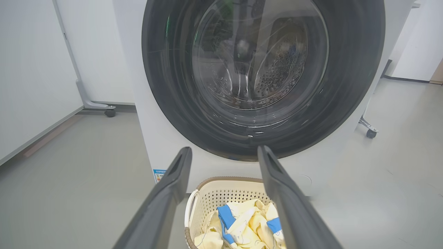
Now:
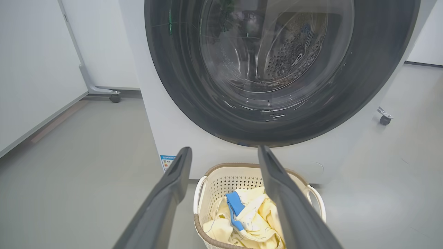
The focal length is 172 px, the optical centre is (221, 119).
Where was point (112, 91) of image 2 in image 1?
[108, 106]
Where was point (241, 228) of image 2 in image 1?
[232, 241]
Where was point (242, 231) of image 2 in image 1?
[232, 245]
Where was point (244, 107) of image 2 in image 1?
[233, 123]
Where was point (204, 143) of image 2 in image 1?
[196, 157]
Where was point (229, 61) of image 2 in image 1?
[220, 80]
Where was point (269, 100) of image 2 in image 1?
[256, 116]
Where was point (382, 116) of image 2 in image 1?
[369, 130]
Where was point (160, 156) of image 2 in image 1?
[153, 170]
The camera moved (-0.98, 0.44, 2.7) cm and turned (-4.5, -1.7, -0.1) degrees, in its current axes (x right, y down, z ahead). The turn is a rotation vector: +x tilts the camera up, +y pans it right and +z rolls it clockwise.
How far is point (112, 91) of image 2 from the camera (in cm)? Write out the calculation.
In image 1: (108, 106)
Lens distortion: small
Without the rotation = (108, 106) rotated by (4.5, 1.7, 0.1) degrees = (114, 92)
Parallax in x = 114 - 112 = 2 px, too small to triangulate
Depth ≈ 103.2 cm
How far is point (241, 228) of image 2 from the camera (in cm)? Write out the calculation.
In image 1: (232, 241)
Lens distortion: small
Without the rotation = (232, 241) rotated by (4.5, 1.7, 0.1) degrees = (236, 222)
Parallax in y = 222 - 228 = -6 px, too small to triangulate
Depth ≈ 39.6 cm
